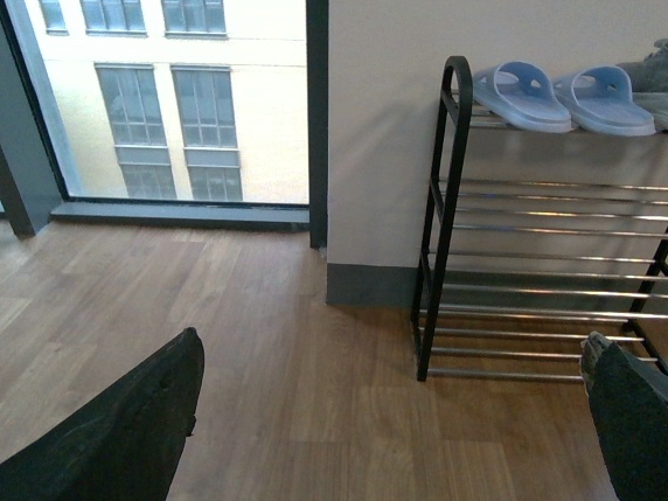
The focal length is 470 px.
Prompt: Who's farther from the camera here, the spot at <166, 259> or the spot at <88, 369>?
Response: The spot at <166, 259> lies farther out.

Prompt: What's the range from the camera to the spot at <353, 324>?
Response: Approximately 973 millimeters.

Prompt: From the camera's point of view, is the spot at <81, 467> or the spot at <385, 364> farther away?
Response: The spot at <385, 364> is the more distant one.

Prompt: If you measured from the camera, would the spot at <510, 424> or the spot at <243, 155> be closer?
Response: The spot at <510, 424> is closer.

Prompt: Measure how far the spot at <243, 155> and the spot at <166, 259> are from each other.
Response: Around 413 millimeters, point to point.

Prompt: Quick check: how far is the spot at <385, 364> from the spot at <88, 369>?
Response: Roughly 555 millimeters in a straight line.

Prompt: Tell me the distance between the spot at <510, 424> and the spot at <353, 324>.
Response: Around 356 millimeters.

